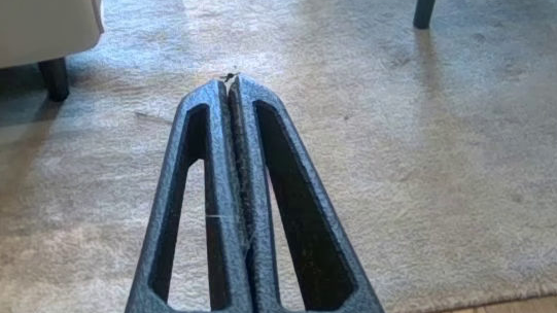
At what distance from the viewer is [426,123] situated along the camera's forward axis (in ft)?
3.362

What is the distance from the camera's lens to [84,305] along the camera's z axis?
81.7 cm

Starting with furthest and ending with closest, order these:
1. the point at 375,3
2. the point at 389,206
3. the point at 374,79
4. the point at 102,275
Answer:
the point at 375,3, the point at 374,79, the point at 389,206, the point at 102,275

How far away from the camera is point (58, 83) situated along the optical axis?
101.8 centimetres

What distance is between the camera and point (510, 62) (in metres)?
1.108

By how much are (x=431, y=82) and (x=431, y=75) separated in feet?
0.053

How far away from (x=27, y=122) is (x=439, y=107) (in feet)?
2.092

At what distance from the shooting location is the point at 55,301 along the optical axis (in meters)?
0.818

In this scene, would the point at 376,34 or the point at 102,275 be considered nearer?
the point at 102,275

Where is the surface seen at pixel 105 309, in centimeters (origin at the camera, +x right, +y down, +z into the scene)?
(-21.8, 19.2, 81.2)

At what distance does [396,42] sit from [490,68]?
149 mm

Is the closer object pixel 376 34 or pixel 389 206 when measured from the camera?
pixel 389 206

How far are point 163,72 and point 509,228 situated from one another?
0.563m

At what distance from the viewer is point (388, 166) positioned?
969 mm

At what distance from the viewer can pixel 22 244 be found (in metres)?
0.868

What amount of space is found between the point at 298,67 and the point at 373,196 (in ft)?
0.891

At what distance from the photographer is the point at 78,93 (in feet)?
3.433

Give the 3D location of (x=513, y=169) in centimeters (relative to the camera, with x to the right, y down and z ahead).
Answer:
(31.7, 1.7, 97.4)

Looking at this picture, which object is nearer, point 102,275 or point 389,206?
point 102,275

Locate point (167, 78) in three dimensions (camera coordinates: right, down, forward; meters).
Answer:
(-0.185, -0.127, 1.072)

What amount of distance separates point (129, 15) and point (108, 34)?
6.0cm

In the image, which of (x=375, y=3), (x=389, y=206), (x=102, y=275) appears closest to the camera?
(x=102, y=275)

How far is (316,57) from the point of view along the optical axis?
1.110 meters
